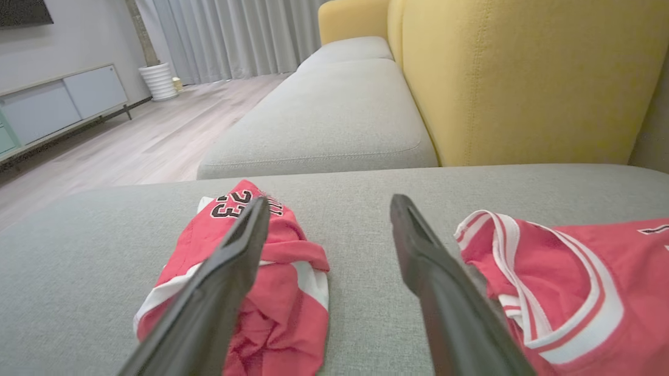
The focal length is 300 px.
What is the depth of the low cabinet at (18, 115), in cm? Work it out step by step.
True span ≈ 35.5 cm
Opposite edges: (9, 92), (32, 147)
Span in pixels = √((32 − 9)² + (147 − 92)²) = 60 px
Distance = focal length × true span ÷ span in pixels = 300 × 35.5 ÷ 60 = 177.5 cm
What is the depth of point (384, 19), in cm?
253.2
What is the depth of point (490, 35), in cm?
45.4
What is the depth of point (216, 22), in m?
3.609
